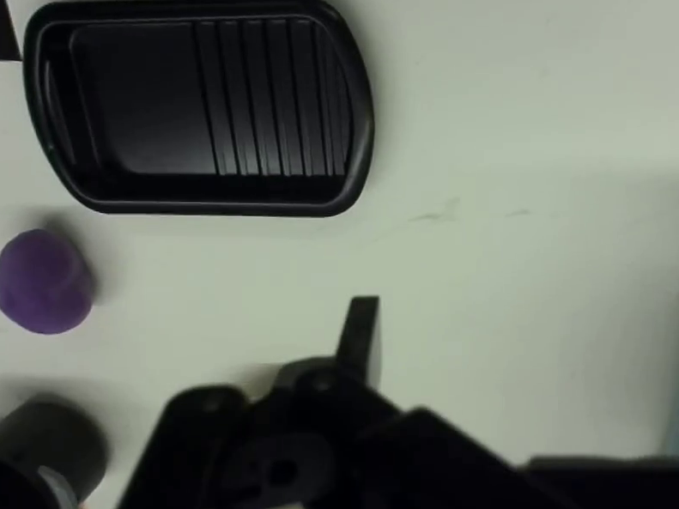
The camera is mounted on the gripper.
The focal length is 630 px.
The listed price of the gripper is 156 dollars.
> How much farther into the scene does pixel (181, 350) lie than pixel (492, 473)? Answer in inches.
About 19.9 in.
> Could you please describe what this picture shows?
A black ridged tray, a rounded purple object and a dark cylindrical item sit on a pale surface, with a dark gripper in the foreground.
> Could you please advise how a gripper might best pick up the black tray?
Grip it by the rim.
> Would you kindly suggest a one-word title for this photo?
Tabletop
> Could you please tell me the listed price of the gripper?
The listed price of the gripper is 156 dollars.
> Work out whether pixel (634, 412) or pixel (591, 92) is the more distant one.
Pixel (634, 412).
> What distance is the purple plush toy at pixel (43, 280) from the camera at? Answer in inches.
About 21.1 in.
